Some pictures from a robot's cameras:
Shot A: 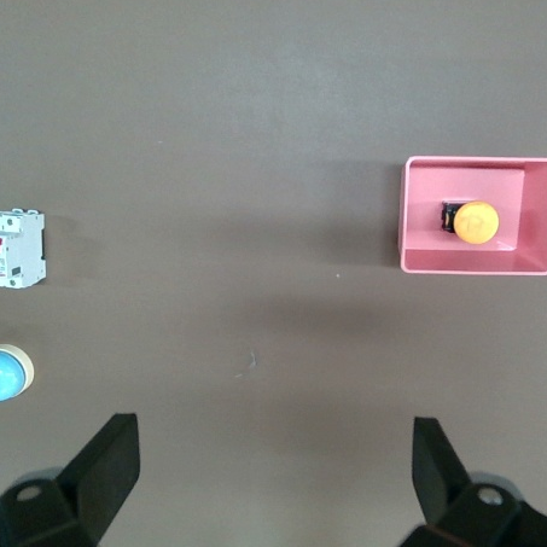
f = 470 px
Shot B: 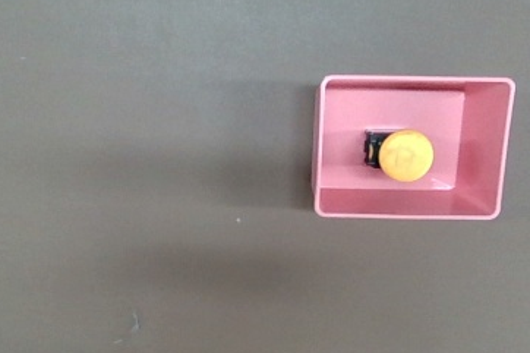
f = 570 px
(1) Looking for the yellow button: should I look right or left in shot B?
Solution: Right
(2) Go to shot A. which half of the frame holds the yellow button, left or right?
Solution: Right
